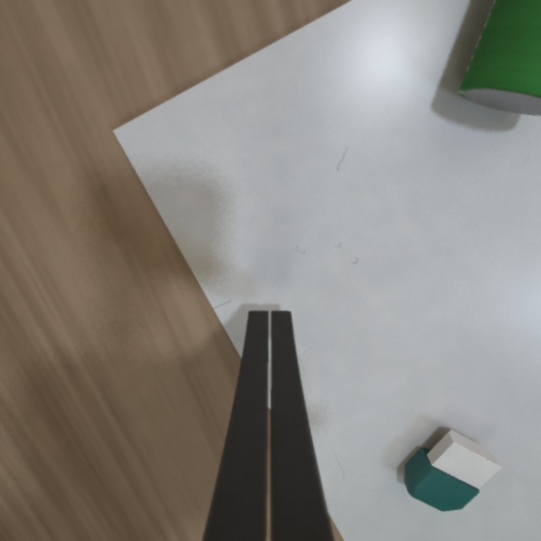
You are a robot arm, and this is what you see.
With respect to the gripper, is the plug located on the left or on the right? right
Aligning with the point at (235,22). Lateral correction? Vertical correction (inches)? 0.4 left; 3.4 up
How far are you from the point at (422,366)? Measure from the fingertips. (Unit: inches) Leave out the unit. 2.5
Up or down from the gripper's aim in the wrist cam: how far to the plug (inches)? 2.6 down
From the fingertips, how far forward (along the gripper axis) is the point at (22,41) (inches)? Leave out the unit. 0.9
